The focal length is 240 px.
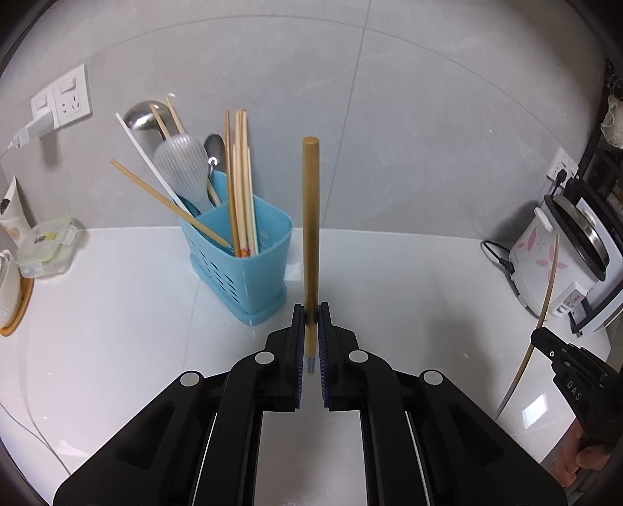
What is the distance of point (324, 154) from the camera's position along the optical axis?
1.057ft

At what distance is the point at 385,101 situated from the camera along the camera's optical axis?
0.856ft

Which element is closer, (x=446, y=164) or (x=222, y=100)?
(x=222, y=100)

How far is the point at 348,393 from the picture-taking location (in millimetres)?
66

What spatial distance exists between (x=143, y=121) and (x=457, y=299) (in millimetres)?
542

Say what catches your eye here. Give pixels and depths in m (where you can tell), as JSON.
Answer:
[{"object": "wooden chopstick", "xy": [310, 218]}, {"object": "lidded food container", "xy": [47, 249]}, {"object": "blue perforated utensil holder", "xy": [249, 269], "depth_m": 0.214}, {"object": "grey rice paddle", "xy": [183, 171], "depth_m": 0.237}]

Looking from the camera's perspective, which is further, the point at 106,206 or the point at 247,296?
the point at 106,206

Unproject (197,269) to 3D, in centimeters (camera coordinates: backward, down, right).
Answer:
(-32.4, 1.9, -16.3)

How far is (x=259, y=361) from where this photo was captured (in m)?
0.074

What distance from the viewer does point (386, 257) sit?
411 mm

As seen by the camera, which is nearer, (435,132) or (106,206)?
(435,132)

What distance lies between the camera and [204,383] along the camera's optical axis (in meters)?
0.064

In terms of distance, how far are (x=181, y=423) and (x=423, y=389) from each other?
7.0 centimetres

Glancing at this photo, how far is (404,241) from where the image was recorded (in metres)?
0.447

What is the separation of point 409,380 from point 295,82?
31.1cm

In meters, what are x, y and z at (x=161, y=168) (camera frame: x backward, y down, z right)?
(-0.224, -0.100, -0.168)

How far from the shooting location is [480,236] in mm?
485

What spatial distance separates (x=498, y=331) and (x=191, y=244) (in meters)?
0.528
